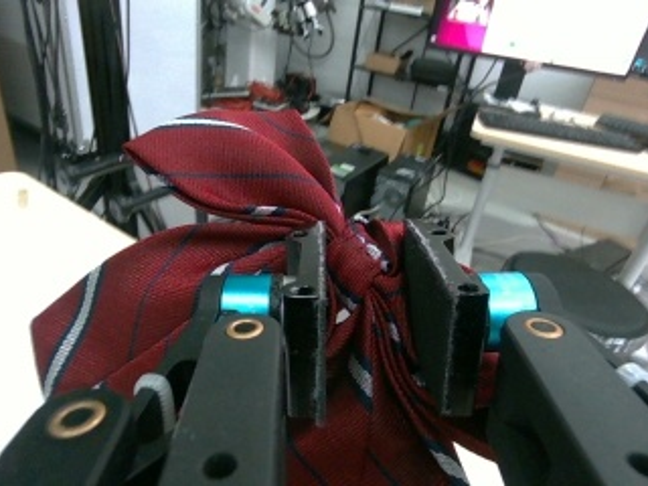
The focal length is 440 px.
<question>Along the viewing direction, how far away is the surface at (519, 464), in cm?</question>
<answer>Its depth is about 6.8 cm.</answer>
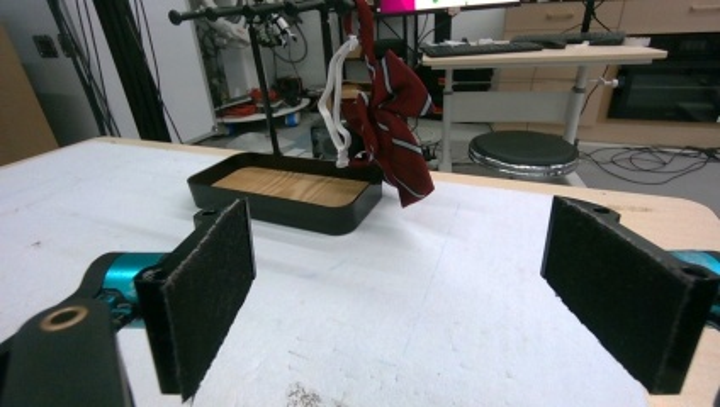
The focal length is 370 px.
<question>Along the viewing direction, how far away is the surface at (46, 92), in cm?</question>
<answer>Its depth is about 201.0 cm.</answer>
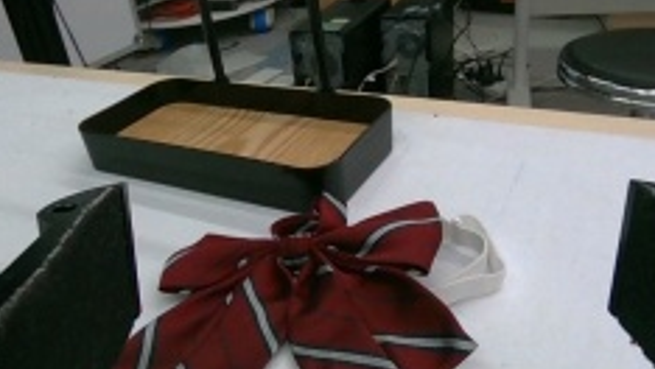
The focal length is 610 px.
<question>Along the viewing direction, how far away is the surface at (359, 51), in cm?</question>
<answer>Its depth is about 172.1 cm.</answer>
